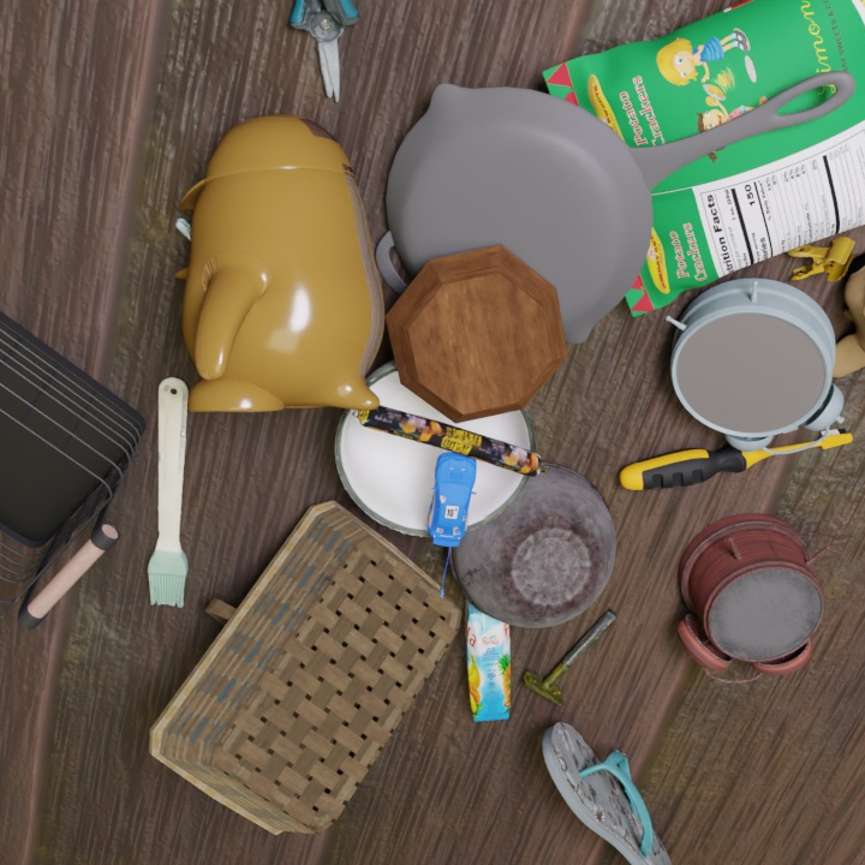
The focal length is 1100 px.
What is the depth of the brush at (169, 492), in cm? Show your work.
Edge pixels: (168, 376), (167, 606)
Physical size across the view ≈ 19.2 cm
Size in the image = √((168 - 167)² + (606 - 376)²) = 230 px
Depth = focal length × physical size / size in the image = 1100 × 19.2 / 230 = 91.8 cm
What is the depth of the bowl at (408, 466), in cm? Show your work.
Edge pixels: (337, 427), (515, 494)
Physical size across the view ≈ 15.0 cm
Size in the image = √((515 - 337)² + (494 - 427)²) = 190 px
Depth = focal length × physical size / size in the image = 1100 × 15.0 / 190 = 86.8 cm
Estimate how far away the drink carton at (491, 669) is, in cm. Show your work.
Edge pixels: (474, 606), (476, 722)
Physical size across the view ≈ 10.5 cm
Size in the image = √((476 - 474)² + (722 - 606)²) = 116 px
Depth = focal length × physical size / size in the image = 1100 × 10.5 / 116 = 99.6 cm
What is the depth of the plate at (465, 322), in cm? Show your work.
Edge pixels: (392, 352), (562, 318)
Physical size across the view ≈ 12.4 cm
Size in the image = √((562 - 392)² + (352 - 318)²) = 173 px
Depth = focal length × physical size / size in the image = 1100 × 12.4 / 173 = 78.8 cm
